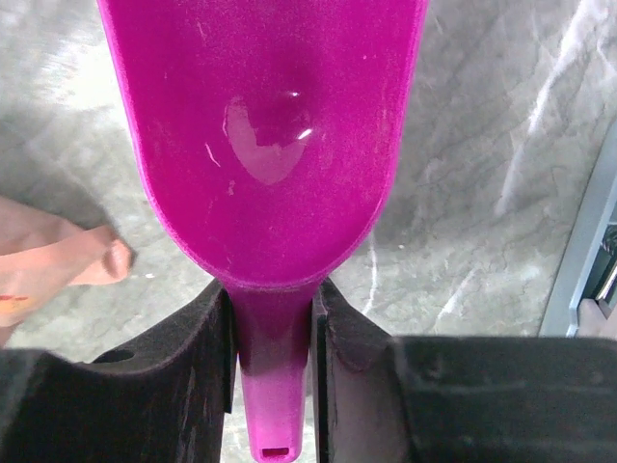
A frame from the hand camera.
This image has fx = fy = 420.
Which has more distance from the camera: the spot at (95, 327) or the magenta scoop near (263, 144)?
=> spot at (95, 327)
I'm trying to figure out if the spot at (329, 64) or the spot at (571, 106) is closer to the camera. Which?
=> spot at (329, 64)
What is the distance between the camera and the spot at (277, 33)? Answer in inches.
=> 2.8
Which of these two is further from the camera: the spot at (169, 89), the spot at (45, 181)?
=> spot at (45, 181)
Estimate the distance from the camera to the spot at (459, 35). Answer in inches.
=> 5.0
